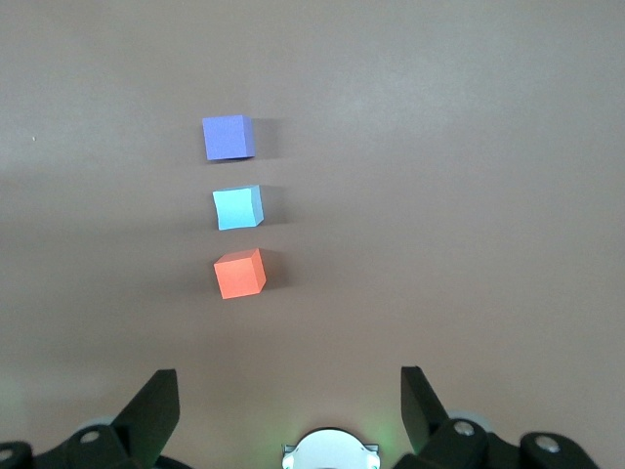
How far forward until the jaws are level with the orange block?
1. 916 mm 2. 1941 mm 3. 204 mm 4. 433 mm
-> 4. 433 mm
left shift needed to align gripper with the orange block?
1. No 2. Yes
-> 2. Yes
